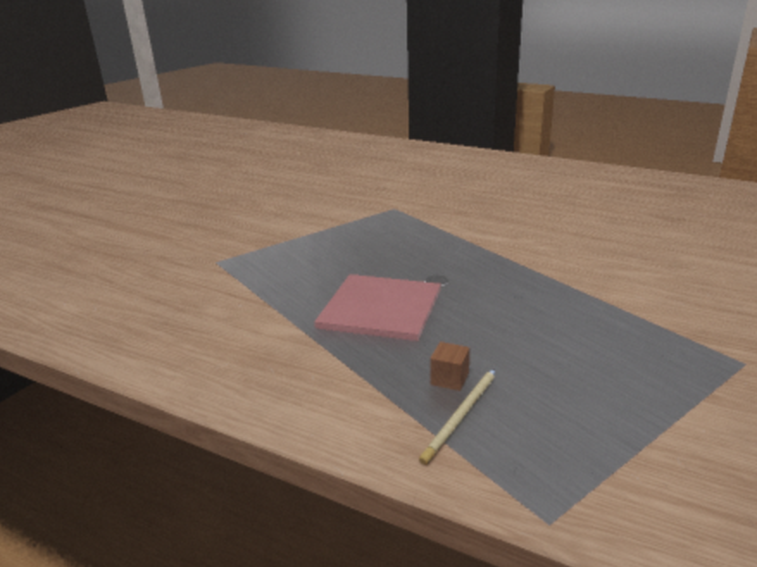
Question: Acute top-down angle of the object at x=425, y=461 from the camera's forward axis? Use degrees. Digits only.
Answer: 34

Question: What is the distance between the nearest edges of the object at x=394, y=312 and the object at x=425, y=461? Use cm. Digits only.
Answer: 8

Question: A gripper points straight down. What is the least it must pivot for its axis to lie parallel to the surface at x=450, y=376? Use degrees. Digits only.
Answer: 0

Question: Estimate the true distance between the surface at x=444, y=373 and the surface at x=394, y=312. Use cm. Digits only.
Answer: 12

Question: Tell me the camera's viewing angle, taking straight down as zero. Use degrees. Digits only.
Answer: 62

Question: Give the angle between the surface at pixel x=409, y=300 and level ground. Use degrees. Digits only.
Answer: 0

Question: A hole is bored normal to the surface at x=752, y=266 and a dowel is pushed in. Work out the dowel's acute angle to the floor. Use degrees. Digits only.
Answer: 90

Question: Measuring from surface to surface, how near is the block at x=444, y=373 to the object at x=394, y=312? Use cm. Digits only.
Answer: 5

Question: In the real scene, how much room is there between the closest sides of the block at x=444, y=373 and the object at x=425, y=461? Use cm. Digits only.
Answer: 1

